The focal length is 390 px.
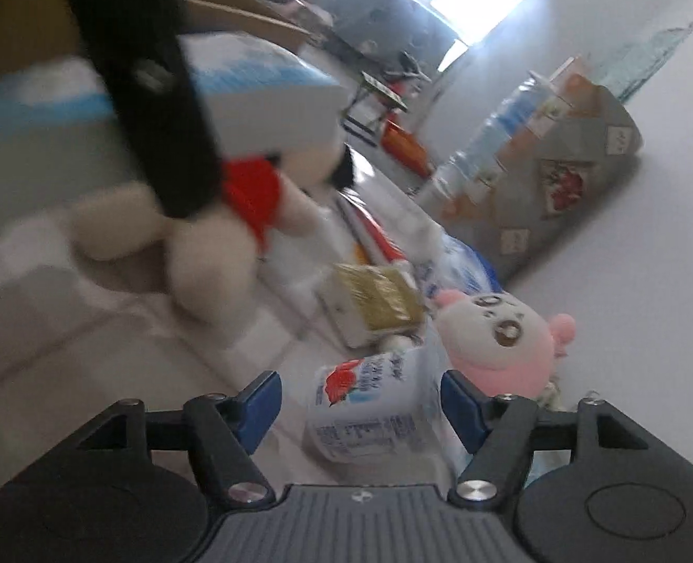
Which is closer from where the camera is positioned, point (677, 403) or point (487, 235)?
point (677, 403)

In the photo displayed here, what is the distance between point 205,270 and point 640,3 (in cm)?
287.8

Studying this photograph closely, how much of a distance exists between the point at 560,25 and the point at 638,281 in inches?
91.85

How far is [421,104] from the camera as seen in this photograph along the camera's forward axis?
238.4cm

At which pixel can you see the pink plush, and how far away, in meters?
(501,341), 0.219 meters

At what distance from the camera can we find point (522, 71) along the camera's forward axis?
2021 millimetres

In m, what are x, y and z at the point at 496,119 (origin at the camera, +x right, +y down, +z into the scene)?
(0.391, -0.428, 0.920)

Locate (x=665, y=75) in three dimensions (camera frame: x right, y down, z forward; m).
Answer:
(0.928, -0.609, 0.741)

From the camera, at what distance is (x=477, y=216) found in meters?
0.721

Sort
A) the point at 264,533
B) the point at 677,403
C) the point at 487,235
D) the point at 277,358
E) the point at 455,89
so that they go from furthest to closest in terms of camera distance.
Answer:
1. the point at 455,89
2. the point at 487,235
3. the point at 677,403
4. the point at 277,358
5. the point at 264,533

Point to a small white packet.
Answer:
(375,414)

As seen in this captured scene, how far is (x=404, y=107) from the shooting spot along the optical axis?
197.3 cm

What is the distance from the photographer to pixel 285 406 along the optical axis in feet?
0.601

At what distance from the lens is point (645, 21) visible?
1.480m

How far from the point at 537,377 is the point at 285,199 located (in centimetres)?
18.4

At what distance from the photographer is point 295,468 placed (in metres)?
0.160

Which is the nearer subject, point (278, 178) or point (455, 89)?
point (278, 178)

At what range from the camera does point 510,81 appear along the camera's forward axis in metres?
2.070

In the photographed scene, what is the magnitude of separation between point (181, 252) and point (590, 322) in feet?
1.605
